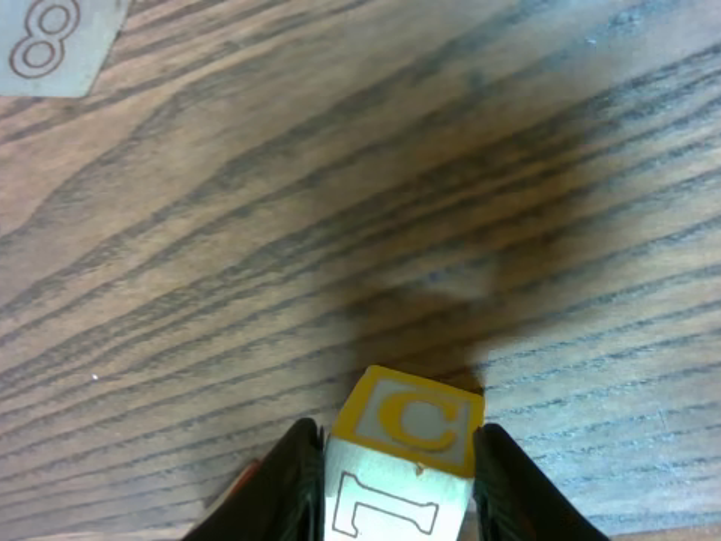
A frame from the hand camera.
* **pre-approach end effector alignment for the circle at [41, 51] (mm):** left: 74, up: 70
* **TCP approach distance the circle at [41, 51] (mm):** 33
